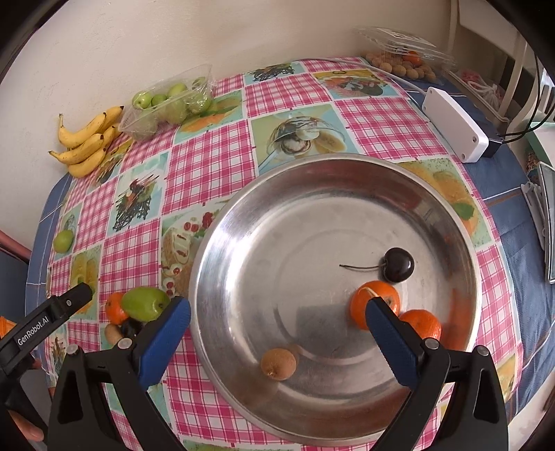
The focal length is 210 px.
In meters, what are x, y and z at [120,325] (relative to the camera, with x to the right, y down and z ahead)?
(-0.173, 0.097, 0.174)

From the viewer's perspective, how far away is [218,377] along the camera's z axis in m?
0.121

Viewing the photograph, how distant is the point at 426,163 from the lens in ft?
0.607

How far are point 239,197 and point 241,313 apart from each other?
0.095 metres

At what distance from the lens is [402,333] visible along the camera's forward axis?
0.070m

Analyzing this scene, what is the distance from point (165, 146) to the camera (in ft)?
0.902

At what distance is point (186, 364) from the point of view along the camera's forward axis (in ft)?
0.518

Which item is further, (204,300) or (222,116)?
(222,116)

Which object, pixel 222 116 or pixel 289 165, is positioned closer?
pixel 289 165

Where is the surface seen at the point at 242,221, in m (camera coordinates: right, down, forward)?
(-0.029, -0.015, 0.177)

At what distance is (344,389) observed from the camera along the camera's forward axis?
128mm

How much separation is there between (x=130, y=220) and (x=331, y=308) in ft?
0.865

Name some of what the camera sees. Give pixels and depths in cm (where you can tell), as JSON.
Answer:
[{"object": "brown round fruit", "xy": [278, 363], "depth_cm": 13.0}, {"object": "steel bowl", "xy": [242, 222], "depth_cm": 17.8}, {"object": "white box", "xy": [454, 123]}, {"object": "dark cherry", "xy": [398, 264], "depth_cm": 14.0}]

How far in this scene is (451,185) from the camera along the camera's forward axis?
170mm

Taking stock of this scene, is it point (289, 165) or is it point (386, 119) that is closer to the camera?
point (289, 165)

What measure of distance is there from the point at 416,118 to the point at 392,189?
158mm

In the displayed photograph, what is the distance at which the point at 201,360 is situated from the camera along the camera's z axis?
12.8cm

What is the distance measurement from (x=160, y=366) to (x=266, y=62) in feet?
1.579
